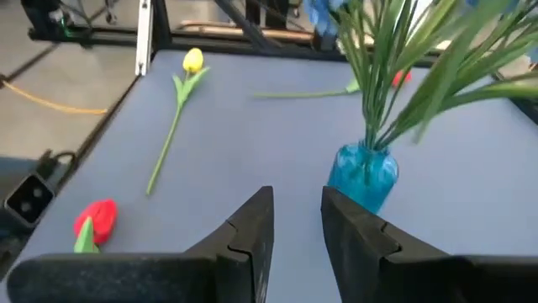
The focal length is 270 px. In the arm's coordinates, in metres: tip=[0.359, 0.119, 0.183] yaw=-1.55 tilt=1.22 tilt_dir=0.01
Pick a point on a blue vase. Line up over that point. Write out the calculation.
Blue vase: at (362, 175)
Going straight down, the gripper lands: below the image
Offset right in the image ≈ 0.078 m
Offset up in the image ≈ 0.112 m
Image right, in the arm's axes = (cos(yaw), sin(yaw)) = (cos(-1.55), sin(-1.55)) = (0.021, -1.000)
Image up, in the arm's axes = (-sin(yaw), cos(yaw)) = (1.000, 0.021)
Move = offset right × image right + offset up × image up = 0.078 × (0.021, -1.000) + 0.112 × (1.000, 0.021) = (0.114, -0.076) m
Target = tip + move = (0.359, 0.119) + (0.114, -0.076) = (0.473, 0.043) m
Length of the move = √(0.114² + (-0.076)²) = 0.137 m
Already lined up (within 0.02 m)? 0.137 ≥ 0.02, so no
